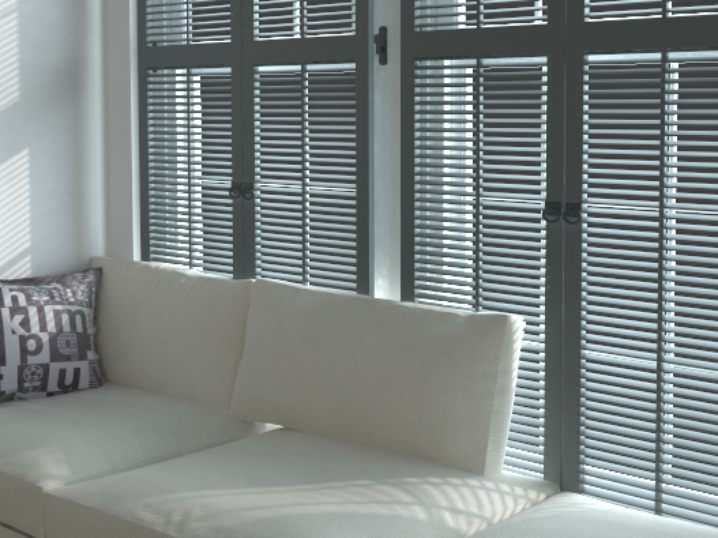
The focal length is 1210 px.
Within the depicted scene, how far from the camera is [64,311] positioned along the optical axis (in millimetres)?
3252

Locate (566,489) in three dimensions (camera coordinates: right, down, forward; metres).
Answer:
(0.43, 0.46, 2.59)

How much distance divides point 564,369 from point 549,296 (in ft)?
0.51

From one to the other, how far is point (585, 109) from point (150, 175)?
1396mm

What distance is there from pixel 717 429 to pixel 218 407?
1.25 m

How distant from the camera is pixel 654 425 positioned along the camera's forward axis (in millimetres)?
2455

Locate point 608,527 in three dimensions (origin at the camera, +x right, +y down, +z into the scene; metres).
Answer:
(0.45, 0.47, 2.27)

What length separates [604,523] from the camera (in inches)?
90.1

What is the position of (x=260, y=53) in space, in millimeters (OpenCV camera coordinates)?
(-250, -549, 3045)

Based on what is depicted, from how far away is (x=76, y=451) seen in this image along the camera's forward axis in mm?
2708

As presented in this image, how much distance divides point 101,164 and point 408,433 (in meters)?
1.39

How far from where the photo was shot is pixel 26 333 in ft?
10.3

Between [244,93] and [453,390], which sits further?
[244,93]

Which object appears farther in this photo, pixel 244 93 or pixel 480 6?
pixel 244 93

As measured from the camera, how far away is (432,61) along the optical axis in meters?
2.78

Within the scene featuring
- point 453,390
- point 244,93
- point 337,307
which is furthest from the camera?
point 244,93

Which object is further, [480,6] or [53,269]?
[53,269]

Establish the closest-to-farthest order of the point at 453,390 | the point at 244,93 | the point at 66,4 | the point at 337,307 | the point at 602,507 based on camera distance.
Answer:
the point at 602,507
the point at 453,390
the point at 337,307
the point at 244,93
the point at 66,4

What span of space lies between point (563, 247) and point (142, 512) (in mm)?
1006

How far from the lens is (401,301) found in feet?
9.28

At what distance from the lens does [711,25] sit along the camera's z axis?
7.43 feet

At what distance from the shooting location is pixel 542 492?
2.57m

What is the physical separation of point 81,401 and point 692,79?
5.69 ft
